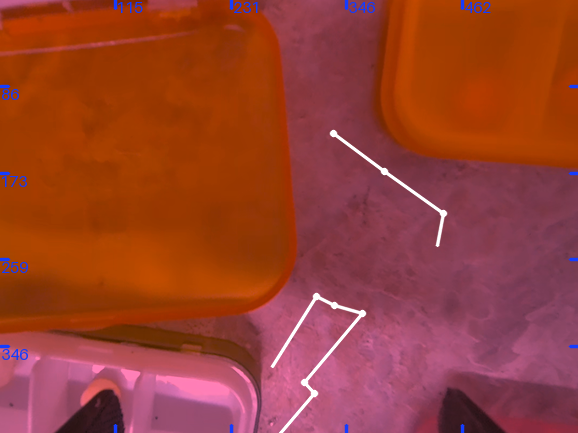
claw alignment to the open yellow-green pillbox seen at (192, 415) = Left: 2.8 cm, down: 2.9 cm
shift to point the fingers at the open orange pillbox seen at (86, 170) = Left: 5.6 cm, up: 4.7 cm
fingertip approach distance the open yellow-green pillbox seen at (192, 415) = 1.7 cm
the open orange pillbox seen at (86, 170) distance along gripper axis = 3.5 cm
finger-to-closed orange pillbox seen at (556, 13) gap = 11.5 cm
